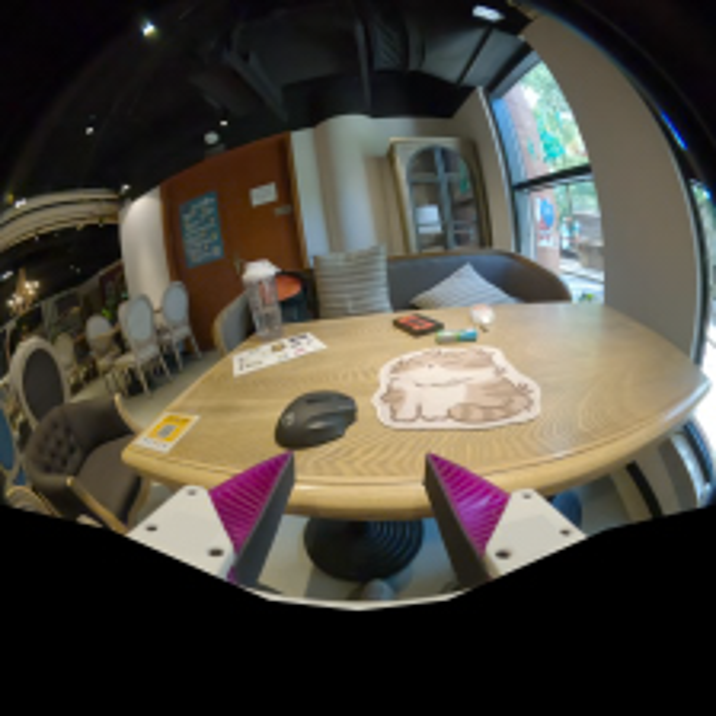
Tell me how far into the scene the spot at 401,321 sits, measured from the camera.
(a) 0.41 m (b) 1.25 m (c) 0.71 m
c
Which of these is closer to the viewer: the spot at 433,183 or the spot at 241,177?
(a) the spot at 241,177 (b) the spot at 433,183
b
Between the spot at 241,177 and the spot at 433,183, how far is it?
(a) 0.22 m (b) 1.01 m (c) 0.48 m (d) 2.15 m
d
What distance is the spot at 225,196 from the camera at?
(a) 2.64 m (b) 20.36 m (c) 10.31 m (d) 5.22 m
a
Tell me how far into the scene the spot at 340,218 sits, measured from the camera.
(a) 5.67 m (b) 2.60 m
b
